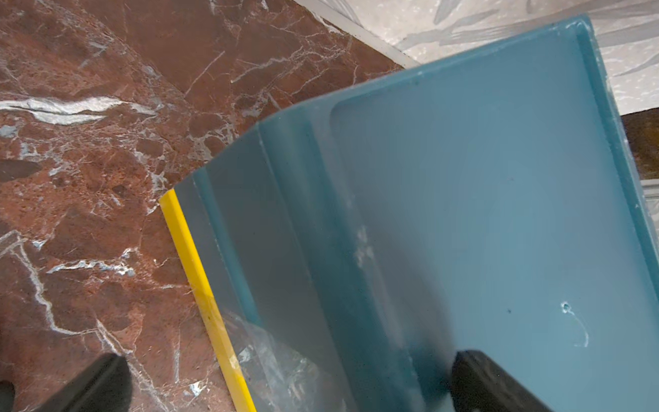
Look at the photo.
(1) What's the camera depth reading for pixel 364,212, in cm?
Solution: 9.1
(2) What's the camera depth reading for pixel 159,206, in cm?
Solution: 26.2
(3) What's the camera depth reading for pixel 493,7, in cm?
Solution: 38.8
(4) What's the camera depth reading for pixel 444,298, in cm?
Solution: 10.7
(5) What's the camera depth reading for pixel 403,273, in cm?
Solution: 9.8
